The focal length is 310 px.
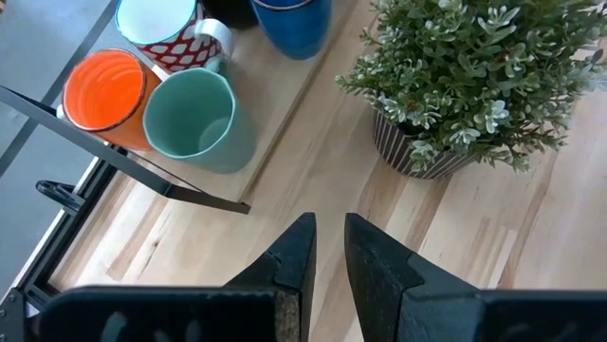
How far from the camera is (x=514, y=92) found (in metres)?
0.195

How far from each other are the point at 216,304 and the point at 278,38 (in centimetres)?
34.8

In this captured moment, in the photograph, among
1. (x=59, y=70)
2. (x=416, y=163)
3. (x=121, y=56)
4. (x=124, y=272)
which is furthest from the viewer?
(x=59, y=70)

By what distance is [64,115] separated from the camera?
0.931 ft

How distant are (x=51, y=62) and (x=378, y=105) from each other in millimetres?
2016

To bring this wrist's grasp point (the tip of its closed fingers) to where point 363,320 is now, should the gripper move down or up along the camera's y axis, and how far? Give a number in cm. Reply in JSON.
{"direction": "down", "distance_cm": 2.1}

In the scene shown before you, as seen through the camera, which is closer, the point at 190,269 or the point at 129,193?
the point at 190,269

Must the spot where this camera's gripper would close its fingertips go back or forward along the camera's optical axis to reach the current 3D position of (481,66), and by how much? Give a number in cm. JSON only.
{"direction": "forward", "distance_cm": 7.7}

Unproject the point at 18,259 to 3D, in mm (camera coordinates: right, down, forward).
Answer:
(-1265, 379, 1340)

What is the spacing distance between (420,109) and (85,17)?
207.2cm

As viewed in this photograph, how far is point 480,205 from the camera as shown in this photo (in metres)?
0.357

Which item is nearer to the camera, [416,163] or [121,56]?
[416,163]

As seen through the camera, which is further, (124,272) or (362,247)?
(124,272)

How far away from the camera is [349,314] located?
349 mm

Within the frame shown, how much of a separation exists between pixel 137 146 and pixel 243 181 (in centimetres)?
11.5

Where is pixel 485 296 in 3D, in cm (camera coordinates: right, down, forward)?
(2.2, 1.5, 3.7)

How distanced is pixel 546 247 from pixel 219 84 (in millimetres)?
389

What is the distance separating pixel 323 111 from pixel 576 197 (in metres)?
0.310

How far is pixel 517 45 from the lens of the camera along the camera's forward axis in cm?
17.4

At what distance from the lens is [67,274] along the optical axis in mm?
407

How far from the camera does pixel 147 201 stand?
41.6 cm

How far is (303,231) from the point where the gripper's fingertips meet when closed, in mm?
25

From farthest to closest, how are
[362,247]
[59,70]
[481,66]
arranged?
[59,70], [481,66], [362,247]

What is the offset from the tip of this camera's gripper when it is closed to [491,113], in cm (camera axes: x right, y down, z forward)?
(10.3, -5.5, 7.5)

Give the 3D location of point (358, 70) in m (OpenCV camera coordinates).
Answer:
(0.044, -0.084, 0.252)

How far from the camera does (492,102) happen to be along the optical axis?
7.31 inches

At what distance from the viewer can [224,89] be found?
28.8 cm
